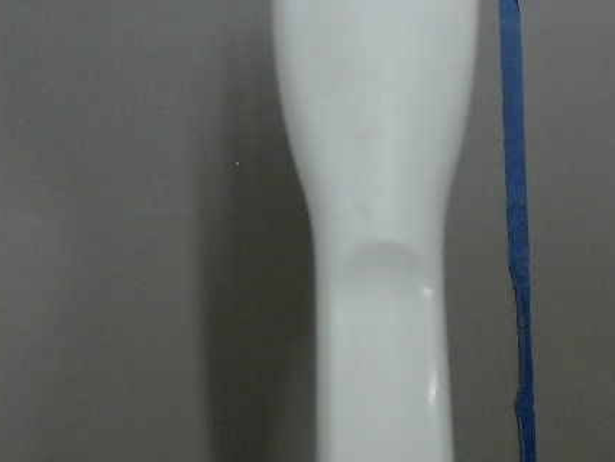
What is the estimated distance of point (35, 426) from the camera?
0.32 metres

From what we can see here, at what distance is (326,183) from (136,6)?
0.18 meters

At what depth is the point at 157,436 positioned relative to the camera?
0.32 meters

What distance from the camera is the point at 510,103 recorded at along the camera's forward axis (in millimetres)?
310

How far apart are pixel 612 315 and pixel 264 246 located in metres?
0.17

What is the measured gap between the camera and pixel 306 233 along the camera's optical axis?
313 millimetres

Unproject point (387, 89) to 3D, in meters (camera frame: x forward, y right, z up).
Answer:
(0.166, 0.020, 0.036)

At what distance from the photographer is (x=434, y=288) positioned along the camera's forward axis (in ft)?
0.56

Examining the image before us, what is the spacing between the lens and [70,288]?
1.029 feet

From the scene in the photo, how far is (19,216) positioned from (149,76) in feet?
0.29

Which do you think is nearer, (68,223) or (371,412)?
(371,412)

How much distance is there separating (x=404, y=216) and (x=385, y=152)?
0.054 ft

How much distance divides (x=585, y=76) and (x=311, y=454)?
21.9 centimetres

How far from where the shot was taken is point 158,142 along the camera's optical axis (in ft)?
1.01

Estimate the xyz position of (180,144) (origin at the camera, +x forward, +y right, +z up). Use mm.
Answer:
(309, -59, 40)

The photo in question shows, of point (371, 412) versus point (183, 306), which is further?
point (183, 306)

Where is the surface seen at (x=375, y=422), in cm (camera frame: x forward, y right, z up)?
(15.8, 1.6, -4.4)

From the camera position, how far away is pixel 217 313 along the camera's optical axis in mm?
316

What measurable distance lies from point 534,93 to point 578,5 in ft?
0.15

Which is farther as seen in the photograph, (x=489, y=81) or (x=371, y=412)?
(x=489, y=81)

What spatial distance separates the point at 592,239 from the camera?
317mm
